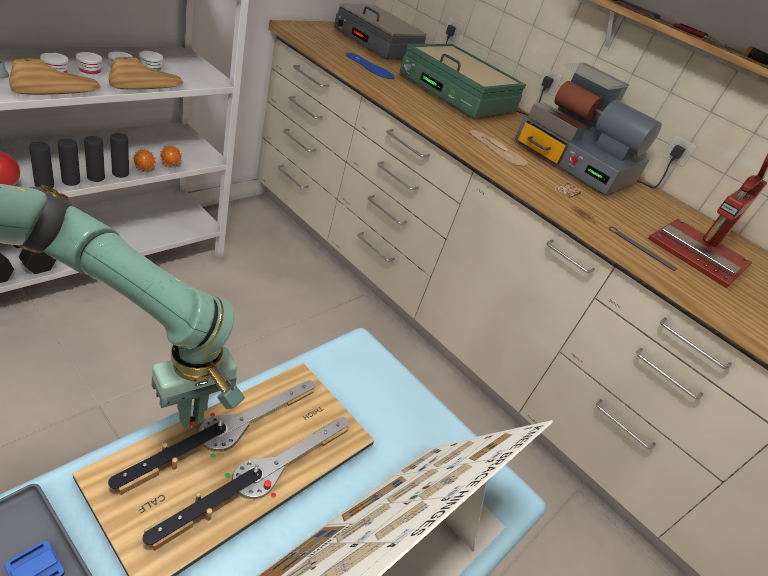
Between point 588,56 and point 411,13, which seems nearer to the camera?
point 588,56

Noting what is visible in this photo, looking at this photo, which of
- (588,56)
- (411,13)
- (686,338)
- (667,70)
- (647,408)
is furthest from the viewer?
(411,13)

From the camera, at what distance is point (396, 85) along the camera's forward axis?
7.213 ft

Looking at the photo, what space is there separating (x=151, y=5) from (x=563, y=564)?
2.428m

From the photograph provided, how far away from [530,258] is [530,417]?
24.55 inches

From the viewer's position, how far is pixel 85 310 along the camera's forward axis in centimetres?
209.9

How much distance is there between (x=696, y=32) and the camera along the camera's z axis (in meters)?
1.780

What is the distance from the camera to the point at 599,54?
2.088 meters

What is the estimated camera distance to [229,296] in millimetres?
2355

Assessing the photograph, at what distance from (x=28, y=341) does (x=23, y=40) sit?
39.74 inches

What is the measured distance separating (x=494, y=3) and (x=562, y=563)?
214.7 cm

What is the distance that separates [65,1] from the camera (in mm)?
1859

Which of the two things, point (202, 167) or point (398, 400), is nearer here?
point (398, 400)

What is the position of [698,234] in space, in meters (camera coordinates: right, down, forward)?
(1.020, -0.173, 1.807)

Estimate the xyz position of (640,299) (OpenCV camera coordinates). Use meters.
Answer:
(0.765, 0.034, 1.661)

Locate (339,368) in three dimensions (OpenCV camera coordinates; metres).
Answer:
(-0.093, 0.168, 1.165)

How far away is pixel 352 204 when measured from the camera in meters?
2.451

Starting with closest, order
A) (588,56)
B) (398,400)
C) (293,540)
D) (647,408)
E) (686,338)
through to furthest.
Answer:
1. (293,540)
2. (398,400)
3. (686,338)
4. (647,408)
5. (588,56)

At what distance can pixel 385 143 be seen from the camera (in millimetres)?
2204

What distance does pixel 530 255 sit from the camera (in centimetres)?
188.5

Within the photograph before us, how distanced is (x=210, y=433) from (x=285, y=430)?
0.132m

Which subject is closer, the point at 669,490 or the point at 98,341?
the point at 669,490

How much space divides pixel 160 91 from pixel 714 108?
73.18 inches
